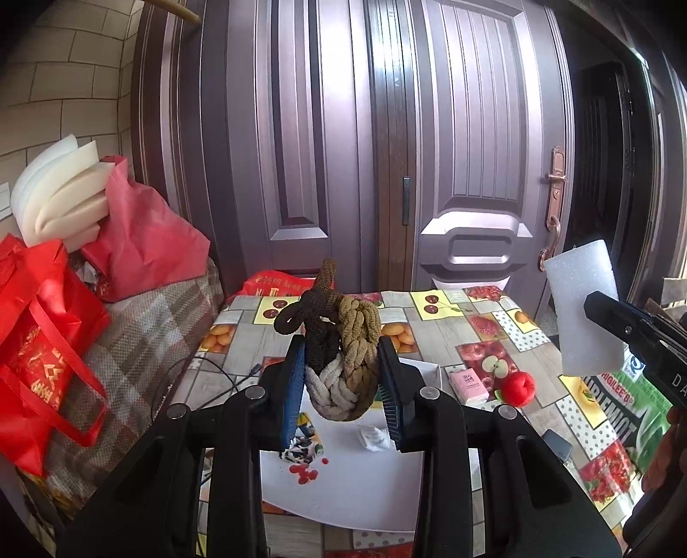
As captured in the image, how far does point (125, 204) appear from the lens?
0.388m

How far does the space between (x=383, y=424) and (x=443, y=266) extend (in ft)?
2.402

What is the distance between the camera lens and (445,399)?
72 millimetres

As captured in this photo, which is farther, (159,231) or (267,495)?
(159,231)

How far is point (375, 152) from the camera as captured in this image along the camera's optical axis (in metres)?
0.693

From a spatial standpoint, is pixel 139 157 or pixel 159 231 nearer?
pixel 159 231

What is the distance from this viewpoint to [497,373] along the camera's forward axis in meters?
0.447

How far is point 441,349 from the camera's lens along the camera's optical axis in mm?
534

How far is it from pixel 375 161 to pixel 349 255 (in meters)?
0.357

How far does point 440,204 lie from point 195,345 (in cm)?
89.4

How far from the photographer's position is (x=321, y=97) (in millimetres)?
702

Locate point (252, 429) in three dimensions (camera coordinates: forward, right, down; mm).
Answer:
(65, -25, 43)

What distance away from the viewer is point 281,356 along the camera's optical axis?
52.4cm

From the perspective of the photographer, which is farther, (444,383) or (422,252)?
(422,252)

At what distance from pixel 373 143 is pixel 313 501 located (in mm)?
865

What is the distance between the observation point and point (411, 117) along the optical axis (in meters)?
0.617

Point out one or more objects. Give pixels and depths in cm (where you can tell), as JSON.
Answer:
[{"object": "braided rope knot", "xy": [344, 356]}, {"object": "tabletop", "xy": [464, 344], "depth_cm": 53.8}]

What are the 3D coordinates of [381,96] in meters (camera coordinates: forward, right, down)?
(0.594, 0.113, -0.507)
